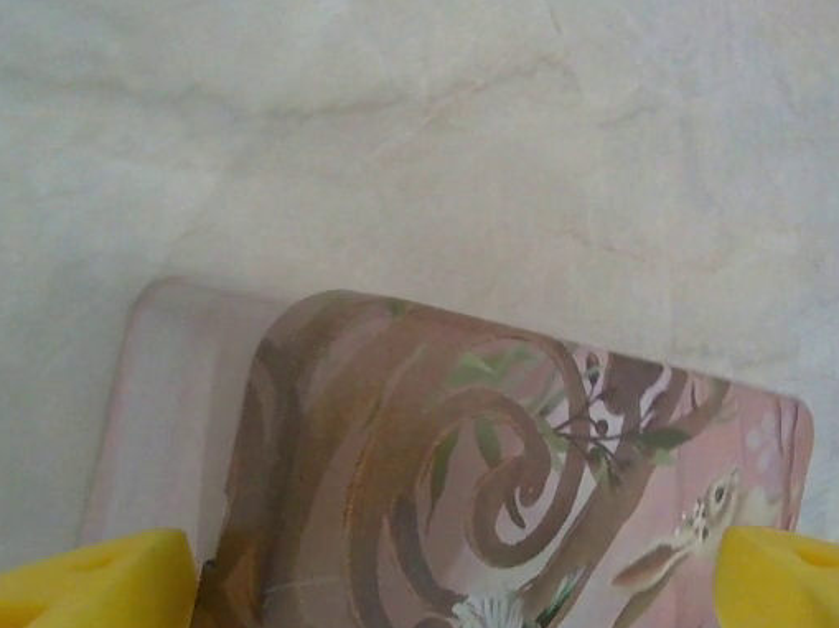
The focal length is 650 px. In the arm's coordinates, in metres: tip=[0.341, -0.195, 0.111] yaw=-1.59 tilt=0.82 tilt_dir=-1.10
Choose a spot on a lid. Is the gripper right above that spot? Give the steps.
Lid: pixel (492, 480)
Going straight down, the gripper lands at: (428, 549)
Offset right in the image: about 0.013 m
Offset up in the image: about 0.007 m
Image right, in the arm's axes = (cos(yaw), sin(yaw)) = (cos(-1.59), sin(-1.59)) = (-0.019, -1.000)
Image up, in the arm's axes = (-sin(yaw), cos(yaw)) = (1.000, -0.019)
Move = offset right * image right + offset up * image up = 0.013 * (-0.019, -1.000) + 0.007 * (1.000, -0.019) = (0.007, -0.013) m
Goal = tip + move = (0.341, -0.195) + (0.007, -0.013) = (0.348, -0.208) m
Distance to move = sqrt(0.007^2 + (-0.013)^2) = 0.015 m
Lined up (within 0.02 m)? 0.015 < 0.02, so yes
